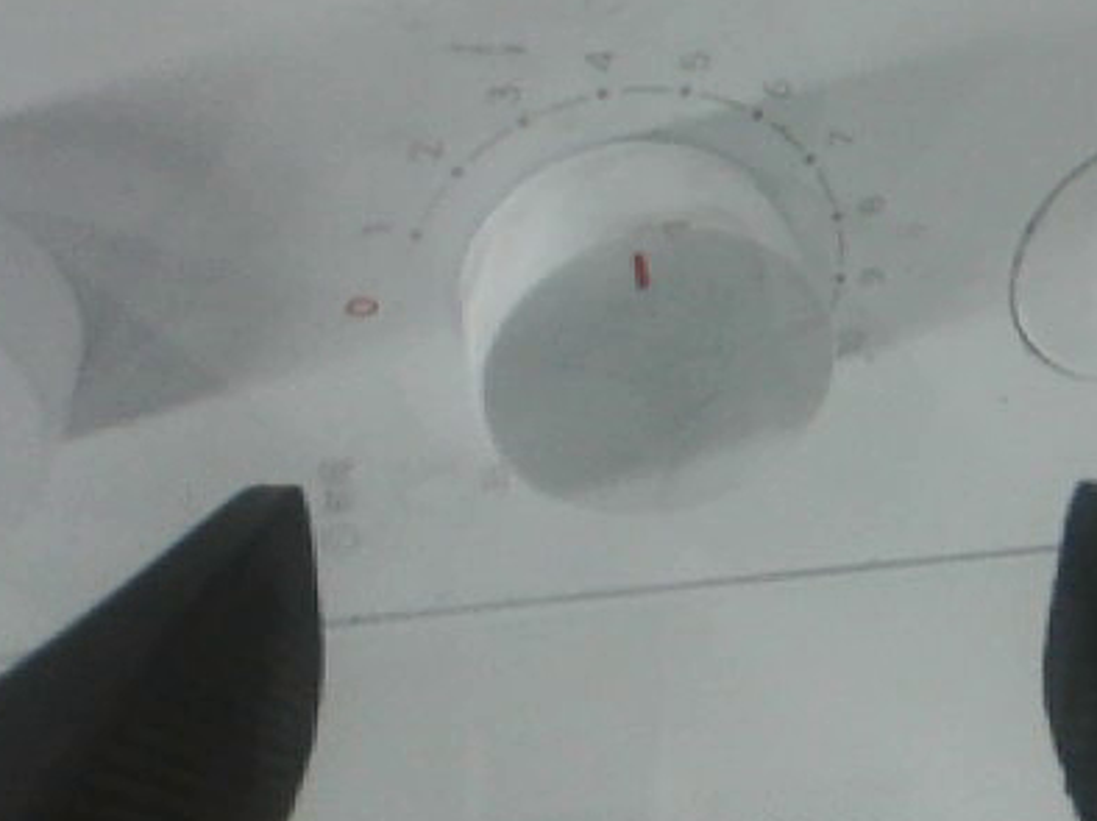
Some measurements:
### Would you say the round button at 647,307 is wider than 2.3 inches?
nope

